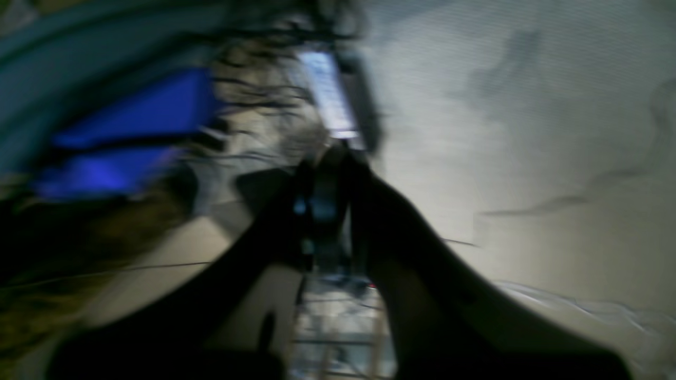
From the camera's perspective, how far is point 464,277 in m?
0.060
